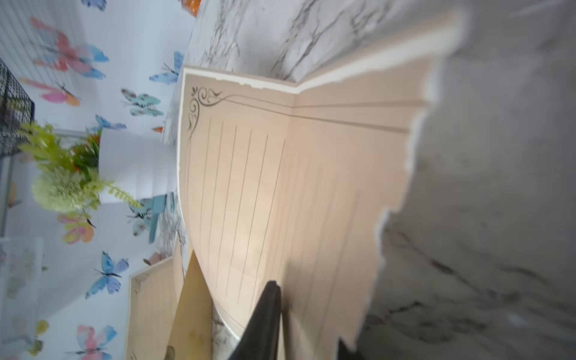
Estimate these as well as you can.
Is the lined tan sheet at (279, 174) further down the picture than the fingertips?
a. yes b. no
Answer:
b. no
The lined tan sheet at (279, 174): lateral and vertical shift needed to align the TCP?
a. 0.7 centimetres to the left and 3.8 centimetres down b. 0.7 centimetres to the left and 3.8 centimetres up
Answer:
b. 0.7 centimetres to the left and 3.8 centimetres up
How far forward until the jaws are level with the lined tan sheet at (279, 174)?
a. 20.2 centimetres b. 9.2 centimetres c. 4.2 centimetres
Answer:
c. 4.2 centimetres
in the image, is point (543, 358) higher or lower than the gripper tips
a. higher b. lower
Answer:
b. lower
